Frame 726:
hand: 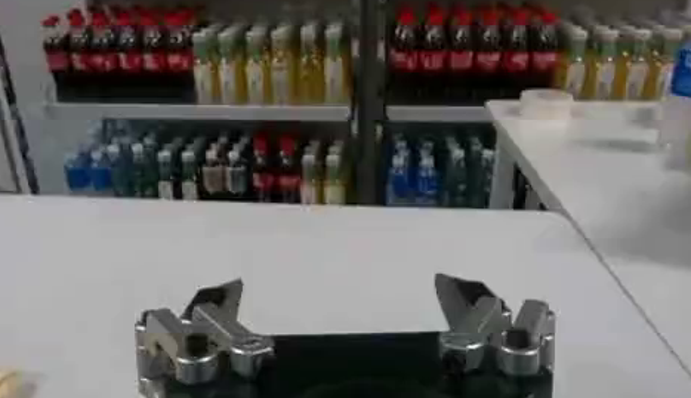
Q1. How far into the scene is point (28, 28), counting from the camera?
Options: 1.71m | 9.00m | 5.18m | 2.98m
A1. 1.71m

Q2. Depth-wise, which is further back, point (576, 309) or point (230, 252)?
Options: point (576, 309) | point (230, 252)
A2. point (230, 252)

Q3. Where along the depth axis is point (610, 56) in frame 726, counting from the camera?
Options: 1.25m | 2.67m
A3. 1.25m

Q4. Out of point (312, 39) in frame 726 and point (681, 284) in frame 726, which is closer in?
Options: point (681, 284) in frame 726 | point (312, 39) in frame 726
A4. point (681, 284) in frame 726

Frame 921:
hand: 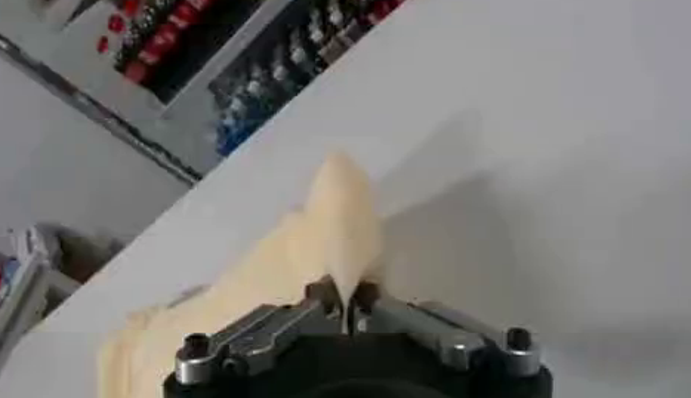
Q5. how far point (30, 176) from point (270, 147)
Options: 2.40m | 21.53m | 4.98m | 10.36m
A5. 2.40m

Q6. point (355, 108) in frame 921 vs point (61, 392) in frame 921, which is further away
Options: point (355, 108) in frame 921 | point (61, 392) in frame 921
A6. point (61, 392) in frame 921

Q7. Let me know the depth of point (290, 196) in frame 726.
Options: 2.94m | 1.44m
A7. 1.44m

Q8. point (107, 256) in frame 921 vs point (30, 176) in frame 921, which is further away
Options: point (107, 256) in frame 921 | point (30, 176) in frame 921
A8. point (107, 256) in frame 921

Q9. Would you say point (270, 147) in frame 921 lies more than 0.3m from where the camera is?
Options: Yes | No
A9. Yes

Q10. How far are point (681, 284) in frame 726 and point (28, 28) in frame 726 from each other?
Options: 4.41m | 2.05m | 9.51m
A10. 2.05m

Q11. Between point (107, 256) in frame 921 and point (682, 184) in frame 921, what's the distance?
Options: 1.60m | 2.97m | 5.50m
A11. 2.97m

